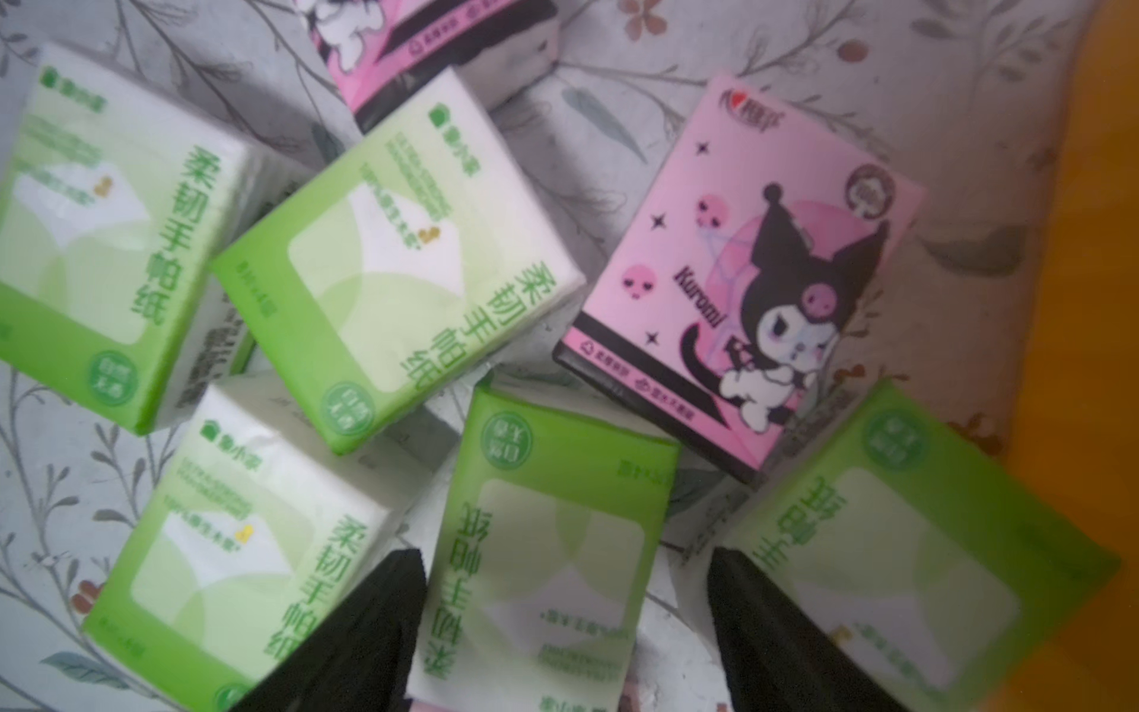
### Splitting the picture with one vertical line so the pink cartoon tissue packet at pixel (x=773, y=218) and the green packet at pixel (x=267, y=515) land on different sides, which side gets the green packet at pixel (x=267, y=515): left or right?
left

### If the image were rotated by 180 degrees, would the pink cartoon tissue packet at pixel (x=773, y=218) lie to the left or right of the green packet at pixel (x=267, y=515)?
left

